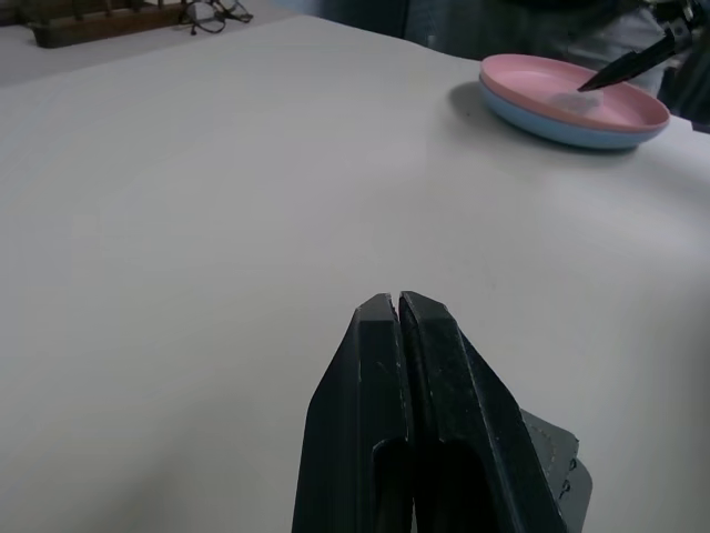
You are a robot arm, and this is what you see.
Is the spot at pixel <638, 60> less than 0.7m from the camera? Return a boolean. Answer: True
Estimate depth: the spot at pixel <649, 123>. Answer: 0.428m
Can you tell how far the spot at pixel <446, 130> is from the camera? Answer: 0.398m
